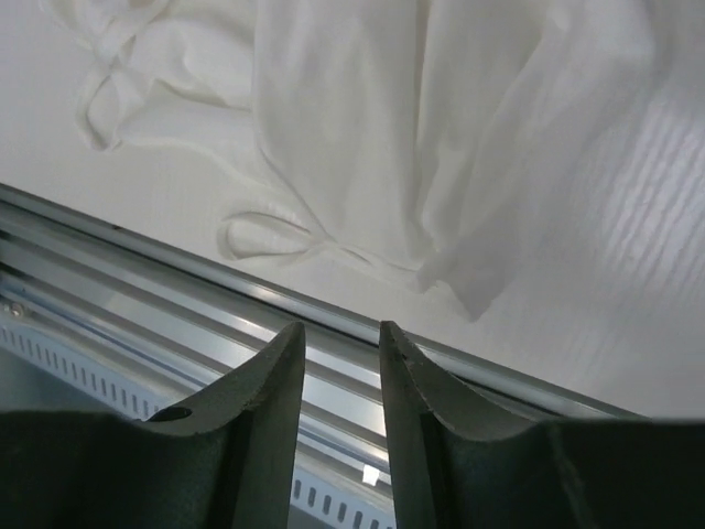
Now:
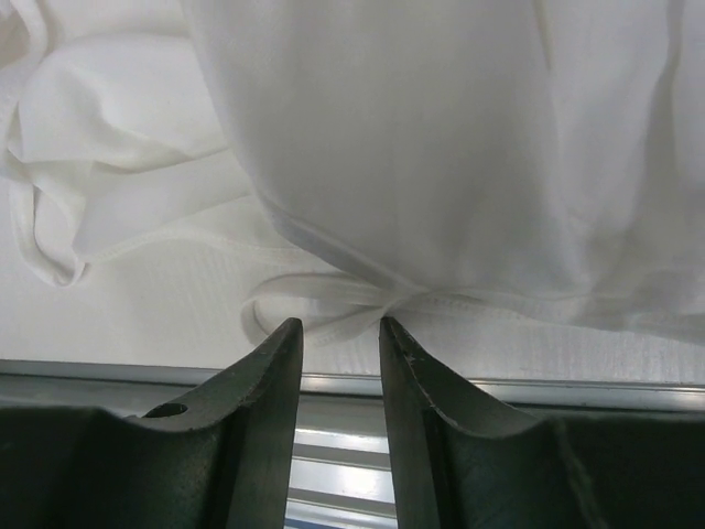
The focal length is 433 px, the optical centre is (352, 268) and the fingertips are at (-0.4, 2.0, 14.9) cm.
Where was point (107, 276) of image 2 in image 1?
[131, 155]
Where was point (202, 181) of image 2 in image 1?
[228, 122]
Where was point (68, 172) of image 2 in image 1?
[137, 77]
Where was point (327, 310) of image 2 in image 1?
[280, 245]
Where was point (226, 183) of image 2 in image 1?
[242, 132]
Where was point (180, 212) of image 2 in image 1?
[205, 136]
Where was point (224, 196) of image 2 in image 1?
[237, 139]
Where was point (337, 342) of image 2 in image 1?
[280, 267]
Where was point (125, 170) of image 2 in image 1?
[179, 93]
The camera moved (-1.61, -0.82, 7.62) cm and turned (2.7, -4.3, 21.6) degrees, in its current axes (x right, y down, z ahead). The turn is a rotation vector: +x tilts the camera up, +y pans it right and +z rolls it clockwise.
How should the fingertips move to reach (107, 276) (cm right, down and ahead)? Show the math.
Same point in image 1: (131, 155)
Lens distortion: small
Corrected for the turn = (131, 155) rotated by (-2.7, 4.3, -21.6) degrees = (150, 259)
Parallax in x = 150 - 107 = 43 px
Pixels from centre = 150 - 352 = -202 px
Depth = (focal length * move right - pixels from centre * move ahead) / parallax = (433 * (-1.61) - (-202) * 7.62) / 43 = (-697.13 - (-1539.24)) / 43 = 842.11 / 43 = 19.6 cm
Right of the camera = (x - centre x) * depth / focal length = (107 - 352) * 19.6 / 433 = -11.1 cm
Down from the camera = (y - centre y) * depth / focal length = (276 - 268) * 19.6 / 433 = 0.4 cm
Offset = (right, down, depth) - fingertips = (-11.1, 0.4, 19.6) - (-0.4, 2.0, 14.9) = (-10.7, -1.6, 4.7) cm
Between the fingers? no
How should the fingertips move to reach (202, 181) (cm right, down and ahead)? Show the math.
Same point in image 1: (228, 122)
Lens distortion: small
Corrected for the turn = (228, 122) rotated by (-2.7, 4.3, -21.6) degrees = (224, 195)
Parallax in x = 224 - 202 = 22 px
Pixels from centre = 224 - 352 = -128 px
Depth = (focal length * move right - pixels from centre * move ahead) / parallax = (433 * (-1.61) - (-128) * 7.62) / 22 = (-697.13 - (-975.36)) / 22 = 278.23 / 22 = 12.6 cm
Right of the camera = (x - centre x) * depth / focal length = (202 - 352) * 12.6 / 433 = -4.4 cm
Down from the camera = (y - centre y) * depth / focal length = (181 - 268) * 12.6 / 433 = -2.5 cm
Offset = (right, down, depth) - fingertips = (-4.4, -2.5, 12.6) - (-0.4, 2.0, 14.9) = (-4.0, -4.5, -2.3) cm
Between the fingers? no
